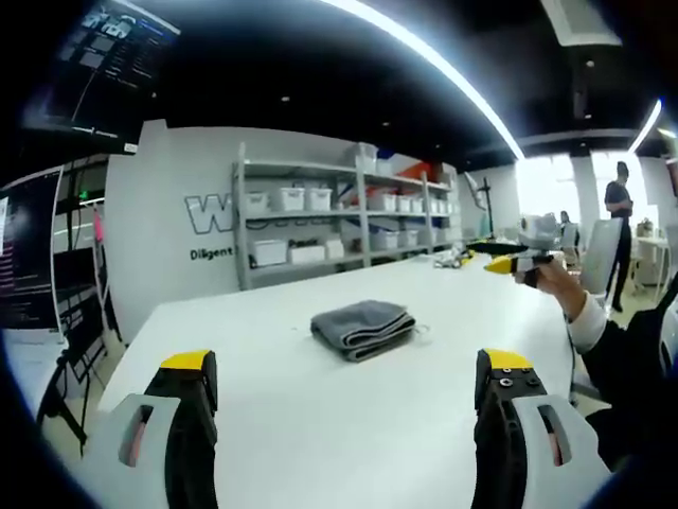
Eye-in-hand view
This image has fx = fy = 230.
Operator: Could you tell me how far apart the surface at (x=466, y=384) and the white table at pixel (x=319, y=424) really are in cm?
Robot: 22.0 cm
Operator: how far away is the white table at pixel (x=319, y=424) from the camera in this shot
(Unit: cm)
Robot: 22.2 cm
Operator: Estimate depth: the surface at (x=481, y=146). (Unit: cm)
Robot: 391.6 cm
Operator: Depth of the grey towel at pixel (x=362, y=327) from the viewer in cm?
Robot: 40.9 cm
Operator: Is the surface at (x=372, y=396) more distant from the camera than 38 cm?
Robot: nope
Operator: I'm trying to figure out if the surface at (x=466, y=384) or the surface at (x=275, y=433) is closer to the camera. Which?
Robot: the surface at (x=275, y=433)
